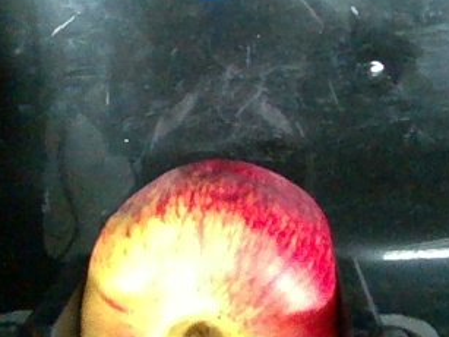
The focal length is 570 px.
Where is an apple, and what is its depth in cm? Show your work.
Location: (211, 302)
Opposite edges: (84, 295), (337, 295)
Apparent size = 337 − 84 = 253 px
Actual size ≈ 6.1 cm
Distance from the camera = focal length × actual size ÷ apparent size = 570 × 6.1 ÷ 253 = 13.7 cm
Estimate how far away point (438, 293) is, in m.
0.21
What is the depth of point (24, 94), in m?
0.20
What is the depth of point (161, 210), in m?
0.14
